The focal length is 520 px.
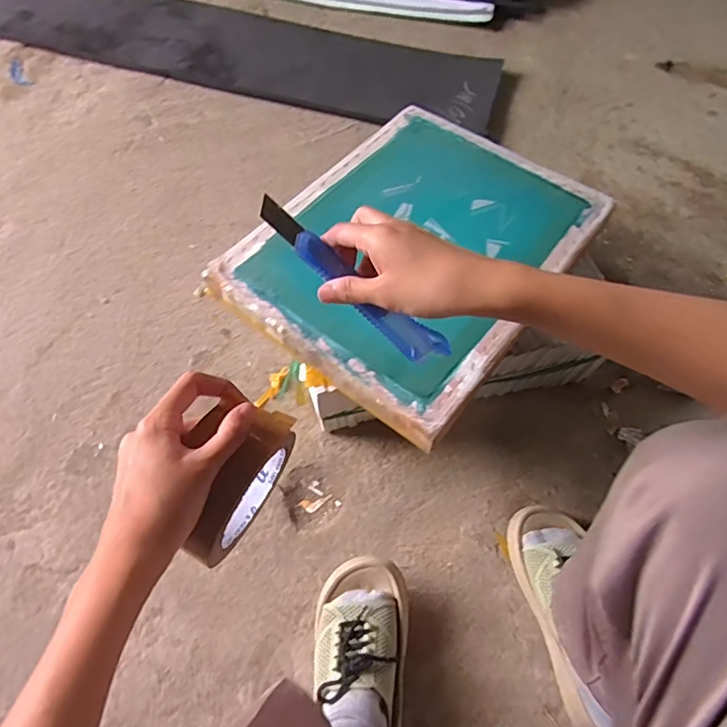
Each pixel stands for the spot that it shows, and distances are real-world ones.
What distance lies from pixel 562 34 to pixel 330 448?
1123mm

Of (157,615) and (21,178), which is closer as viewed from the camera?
(157,615)

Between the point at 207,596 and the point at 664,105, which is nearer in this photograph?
the point at 207,596

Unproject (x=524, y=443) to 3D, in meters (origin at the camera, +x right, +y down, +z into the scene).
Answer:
(0.227, 0.112, 0.740)

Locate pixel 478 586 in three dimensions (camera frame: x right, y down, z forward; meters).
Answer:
(0.143, 0.277, 0.652)

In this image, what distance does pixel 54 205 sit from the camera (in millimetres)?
917

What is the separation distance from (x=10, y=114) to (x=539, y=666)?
4.276 feet

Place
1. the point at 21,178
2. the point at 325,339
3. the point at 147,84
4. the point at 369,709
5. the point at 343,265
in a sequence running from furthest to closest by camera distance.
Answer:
the point at 147,84 > the point at 21,178 > the point at 325,339 > the point at 369,709 > the point at 343,265

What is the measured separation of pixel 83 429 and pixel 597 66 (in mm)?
1294

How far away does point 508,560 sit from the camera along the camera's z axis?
67.0cm

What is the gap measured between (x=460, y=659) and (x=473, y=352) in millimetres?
359

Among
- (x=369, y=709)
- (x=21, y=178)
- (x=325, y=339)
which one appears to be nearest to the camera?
(x=369, y=709)

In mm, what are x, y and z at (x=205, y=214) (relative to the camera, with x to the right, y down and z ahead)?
(-283, -266, 917)

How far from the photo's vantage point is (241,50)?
3.825ft

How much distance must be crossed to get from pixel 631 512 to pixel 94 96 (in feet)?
3.982

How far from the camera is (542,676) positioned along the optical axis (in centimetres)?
61.1

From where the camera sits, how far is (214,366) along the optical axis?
78.6 centimetres

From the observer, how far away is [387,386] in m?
0.581

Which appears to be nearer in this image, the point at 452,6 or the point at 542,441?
the point at 542,441

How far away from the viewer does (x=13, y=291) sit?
2.692 feet

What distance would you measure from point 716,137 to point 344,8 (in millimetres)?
870

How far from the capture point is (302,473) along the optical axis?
2.351ft

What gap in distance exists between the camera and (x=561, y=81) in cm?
121.4
